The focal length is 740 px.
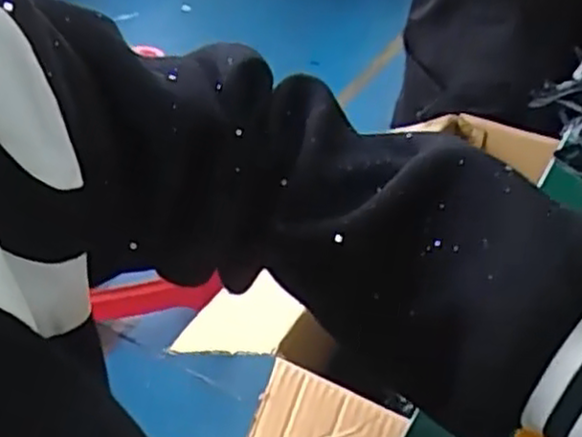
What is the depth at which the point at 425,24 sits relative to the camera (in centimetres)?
89.6

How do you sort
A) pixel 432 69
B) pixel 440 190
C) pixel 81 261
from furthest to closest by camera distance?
pixel 432 69 > pixel 440 190 > pixel 81 261

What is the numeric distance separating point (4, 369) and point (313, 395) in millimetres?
429

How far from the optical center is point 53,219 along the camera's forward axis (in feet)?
0.817

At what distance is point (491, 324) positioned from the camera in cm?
28.3

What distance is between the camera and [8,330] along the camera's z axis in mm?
224

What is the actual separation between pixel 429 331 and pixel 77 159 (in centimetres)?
15.2

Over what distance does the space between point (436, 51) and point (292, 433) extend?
512 mm

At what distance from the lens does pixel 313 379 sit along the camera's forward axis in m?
0.627

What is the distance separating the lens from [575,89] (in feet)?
1.960

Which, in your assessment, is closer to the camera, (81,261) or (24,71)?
(24,71)

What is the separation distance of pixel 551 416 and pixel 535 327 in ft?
0.112

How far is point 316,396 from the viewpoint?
62.7 centimetres

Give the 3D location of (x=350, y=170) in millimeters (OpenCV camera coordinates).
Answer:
(26, -21, 325)

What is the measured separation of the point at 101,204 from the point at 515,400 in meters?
0.175

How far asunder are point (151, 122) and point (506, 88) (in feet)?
2.309

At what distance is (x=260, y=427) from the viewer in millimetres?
638

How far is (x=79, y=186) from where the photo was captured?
253 mm

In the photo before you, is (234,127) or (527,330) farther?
(234,127)

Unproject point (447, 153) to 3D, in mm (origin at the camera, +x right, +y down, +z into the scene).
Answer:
(62, -26, 298)

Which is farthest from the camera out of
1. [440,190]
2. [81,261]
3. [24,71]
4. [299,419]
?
[299,419]

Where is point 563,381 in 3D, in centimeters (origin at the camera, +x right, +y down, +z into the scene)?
(9.8, 5.9, 27.1)

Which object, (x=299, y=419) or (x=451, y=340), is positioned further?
(x=299, y=419)
